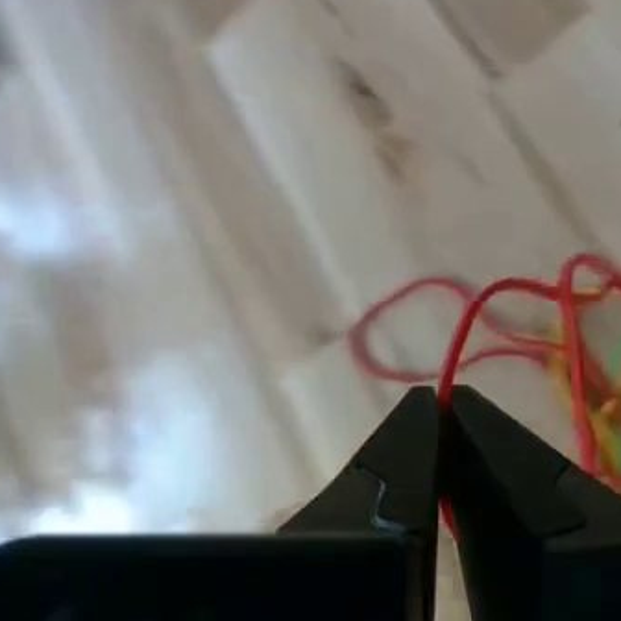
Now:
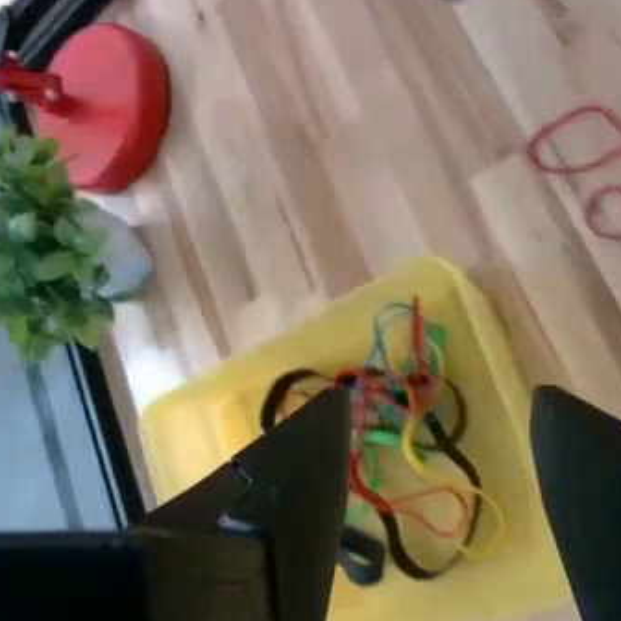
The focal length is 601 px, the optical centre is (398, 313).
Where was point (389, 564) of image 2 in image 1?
out of view
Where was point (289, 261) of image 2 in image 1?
[71, 465]
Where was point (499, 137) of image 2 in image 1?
[312, 312]
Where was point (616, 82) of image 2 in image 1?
[470, 238]
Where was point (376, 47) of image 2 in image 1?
[145, 163]
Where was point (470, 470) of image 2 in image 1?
out of view
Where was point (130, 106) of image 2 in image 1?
out of view
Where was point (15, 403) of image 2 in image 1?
out of view
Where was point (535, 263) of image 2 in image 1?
hidden
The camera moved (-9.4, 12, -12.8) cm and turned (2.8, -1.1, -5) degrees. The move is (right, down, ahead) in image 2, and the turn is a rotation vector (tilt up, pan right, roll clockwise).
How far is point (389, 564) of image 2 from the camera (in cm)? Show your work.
In image 1: out of view, so can't triangulate
Estimated depth ≈ 38.8 cm
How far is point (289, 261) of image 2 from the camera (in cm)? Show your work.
In image 1: (71, 465)
Lens distortion: small
With the camera's turn undone = (71, 465) rotated by (-2.8, 1.1, 5) degrees = (69, 466)
Parallax in x = 69 - 289 = -220 px
Pixels from centre = 69 - 398 = -329 px
Depth = (focal length * move right - pixels from centre * move ahead) / parallax = (601 * (-9.4) - (-329) * (-12.8)) / (-220) = (-5649.4 - 4211.2) / (-220) = -9860.6 / (-220) = 44.8 cm
